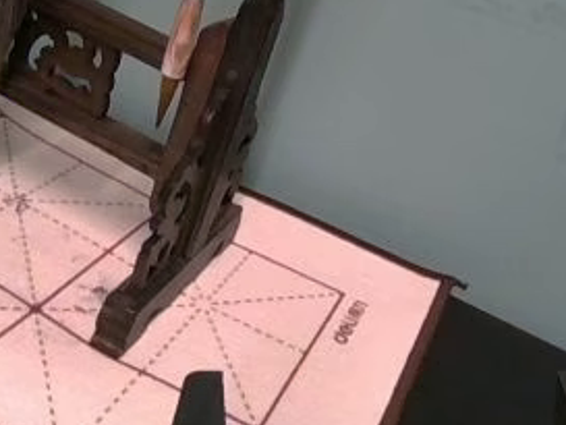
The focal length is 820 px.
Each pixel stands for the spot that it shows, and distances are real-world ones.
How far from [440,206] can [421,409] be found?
124mm

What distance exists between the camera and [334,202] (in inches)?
17.77

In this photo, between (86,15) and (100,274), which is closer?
(86,15)

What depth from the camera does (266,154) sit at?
0.45 m

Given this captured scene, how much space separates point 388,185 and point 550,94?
0.10 meters

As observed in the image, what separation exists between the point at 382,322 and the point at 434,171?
0.09 m

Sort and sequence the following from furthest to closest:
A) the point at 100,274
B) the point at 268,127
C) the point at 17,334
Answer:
the point at 268,127, the point at 100,274, the point at 17,334

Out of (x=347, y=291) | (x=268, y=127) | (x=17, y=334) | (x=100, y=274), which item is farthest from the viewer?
(x=268, y=127)

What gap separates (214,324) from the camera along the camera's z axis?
35.7 centimetres

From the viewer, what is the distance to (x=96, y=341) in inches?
12.87

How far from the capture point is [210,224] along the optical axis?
0.36m

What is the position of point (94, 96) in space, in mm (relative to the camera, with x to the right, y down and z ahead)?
(-78, -49, 346)

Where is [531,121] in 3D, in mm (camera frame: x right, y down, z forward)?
(124, -45, 394)

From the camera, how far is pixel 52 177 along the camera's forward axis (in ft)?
1.34

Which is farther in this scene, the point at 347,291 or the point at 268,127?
the point at 268,127

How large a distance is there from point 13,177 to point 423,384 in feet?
0.70

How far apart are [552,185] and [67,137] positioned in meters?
0.25

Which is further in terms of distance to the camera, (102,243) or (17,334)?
(102,243)

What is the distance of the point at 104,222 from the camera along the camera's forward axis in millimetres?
392

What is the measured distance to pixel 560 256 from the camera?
41.6 cm

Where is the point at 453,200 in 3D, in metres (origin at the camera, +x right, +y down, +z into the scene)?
(0.090, -0.007, 0.426)

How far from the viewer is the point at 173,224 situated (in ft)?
1.05

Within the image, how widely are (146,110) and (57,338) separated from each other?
0.535 feet
